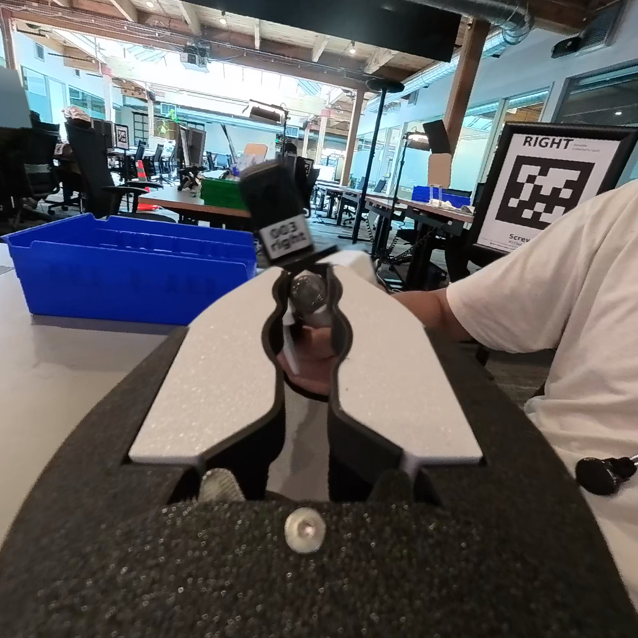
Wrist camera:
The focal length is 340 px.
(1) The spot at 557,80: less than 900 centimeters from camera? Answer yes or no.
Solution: yes
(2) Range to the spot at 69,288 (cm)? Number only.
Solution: 41.6
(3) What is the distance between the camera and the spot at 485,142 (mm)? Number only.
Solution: 4662
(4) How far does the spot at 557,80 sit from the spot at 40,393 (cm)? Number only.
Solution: 520.0
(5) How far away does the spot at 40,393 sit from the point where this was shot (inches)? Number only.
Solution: 12.1
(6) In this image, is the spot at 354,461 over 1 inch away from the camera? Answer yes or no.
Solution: yes
